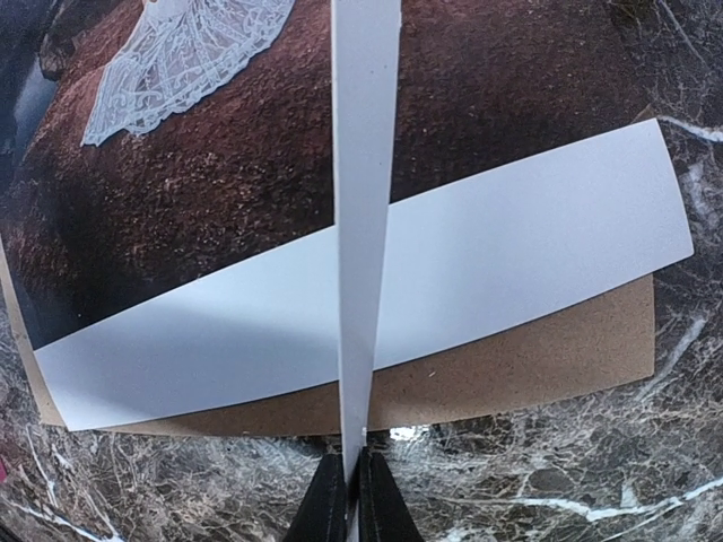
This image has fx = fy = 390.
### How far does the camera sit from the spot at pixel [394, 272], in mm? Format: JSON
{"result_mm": 120}

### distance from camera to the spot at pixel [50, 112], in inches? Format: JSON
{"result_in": 5.5}

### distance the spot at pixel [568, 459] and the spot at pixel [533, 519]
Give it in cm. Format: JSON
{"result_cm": 3.3}

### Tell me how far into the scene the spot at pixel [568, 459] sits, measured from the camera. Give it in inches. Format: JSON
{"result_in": 4.8}

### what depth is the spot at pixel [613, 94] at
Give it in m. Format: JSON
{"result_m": 0.099}

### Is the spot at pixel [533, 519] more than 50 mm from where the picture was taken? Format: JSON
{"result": true}

